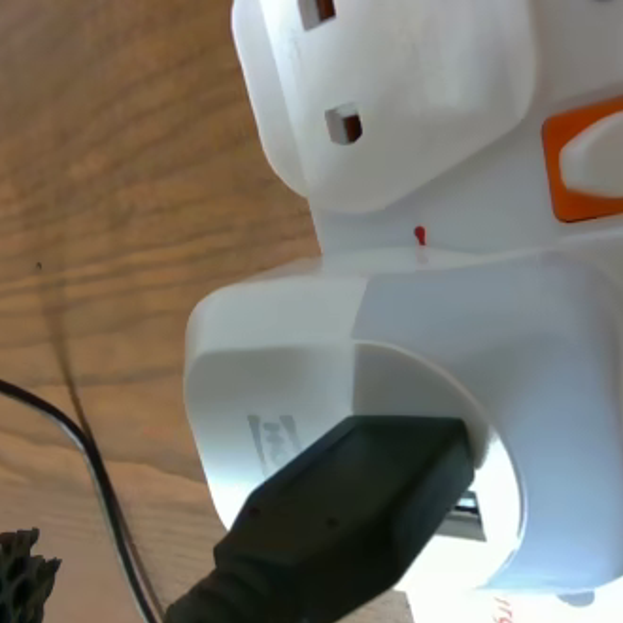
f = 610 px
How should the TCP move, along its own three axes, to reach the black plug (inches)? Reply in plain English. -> I'd say 0.1 inches to the right, 1.3 inches up and 1.2 inches back.
